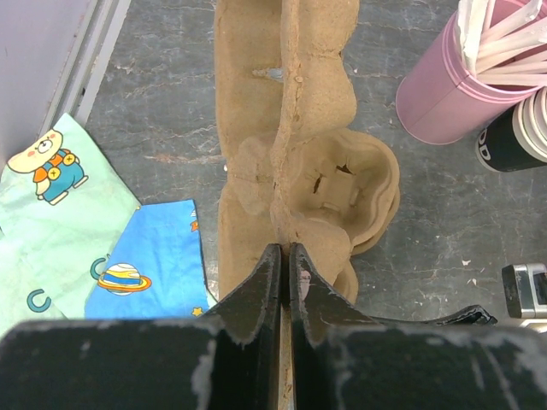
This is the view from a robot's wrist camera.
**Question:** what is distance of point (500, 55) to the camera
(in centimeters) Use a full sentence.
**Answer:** Looking through the camera, point (500, 55) is about 33.8 cm away.

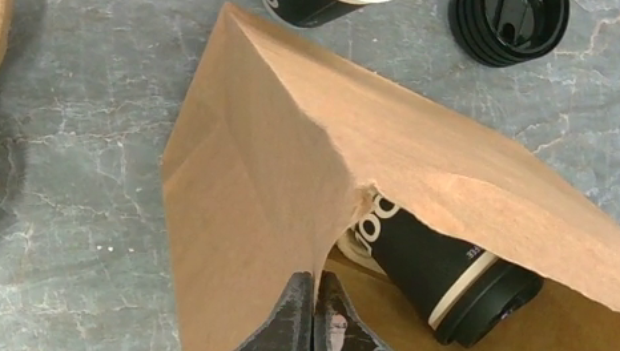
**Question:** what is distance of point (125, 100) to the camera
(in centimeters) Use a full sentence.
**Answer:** Looking through the camera, point (125, 100) is about 40.6 cm away.

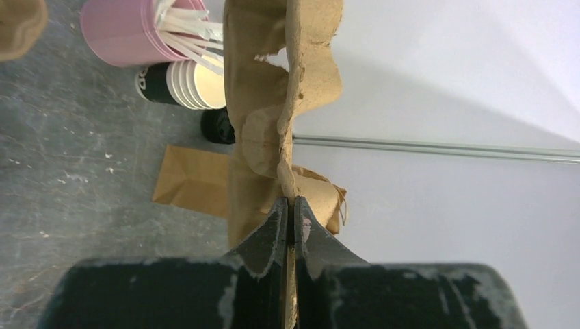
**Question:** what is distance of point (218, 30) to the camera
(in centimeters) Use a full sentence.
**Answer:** Looking through the camera, point (218, 30) is about 44.5 cm away.

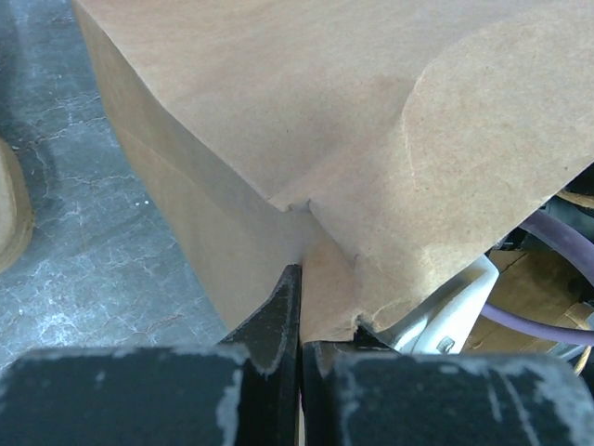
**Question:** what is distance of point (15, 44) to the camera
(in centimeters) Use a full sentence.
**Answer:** Looking through the camera, point (15, 44) is about 31.8 cm away.

